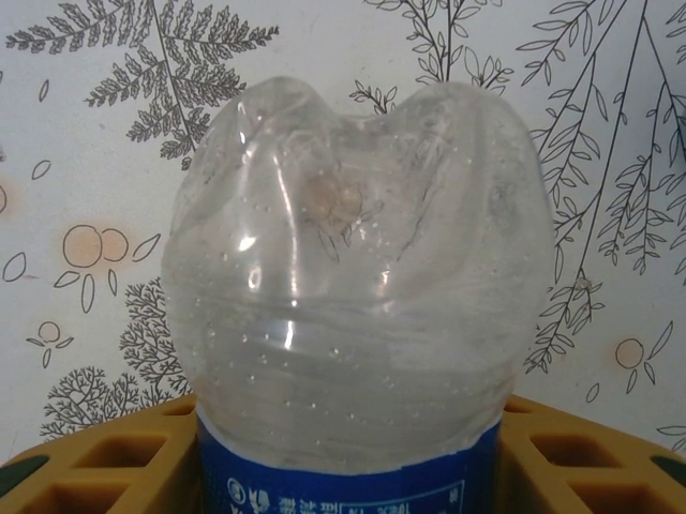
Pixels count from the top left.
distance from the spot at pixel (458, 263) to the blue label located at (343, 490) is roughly 6.0 centimeters
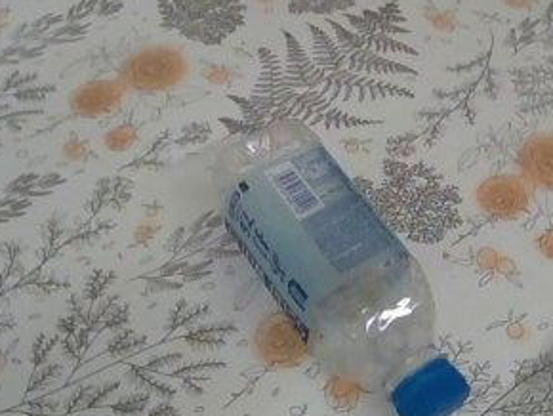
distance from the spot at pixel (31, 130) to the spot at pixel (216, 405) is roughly 20.8 centimeters
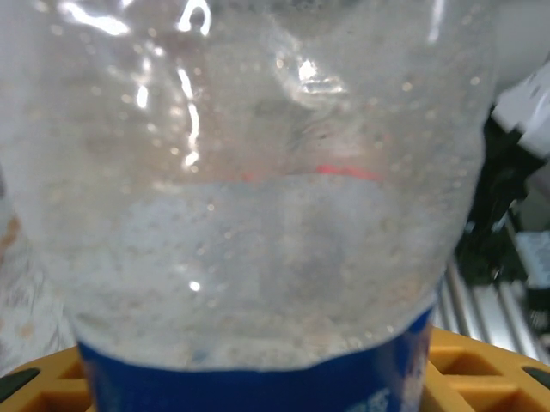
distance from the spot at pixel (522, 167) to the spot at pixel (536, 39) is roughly 41.6 centimeters
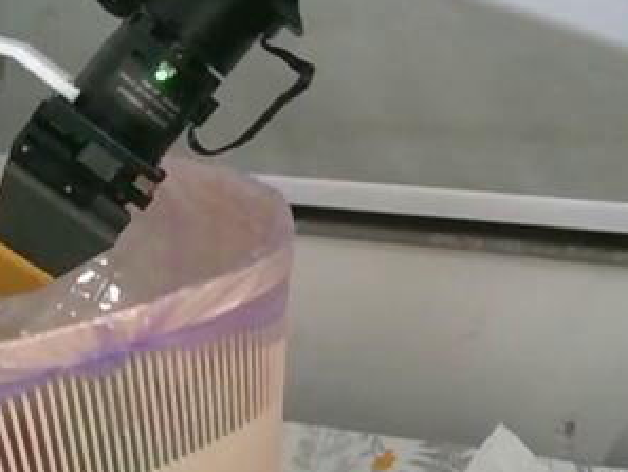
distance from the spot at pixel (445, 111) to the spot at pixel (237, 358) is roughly 39.7 centimeters
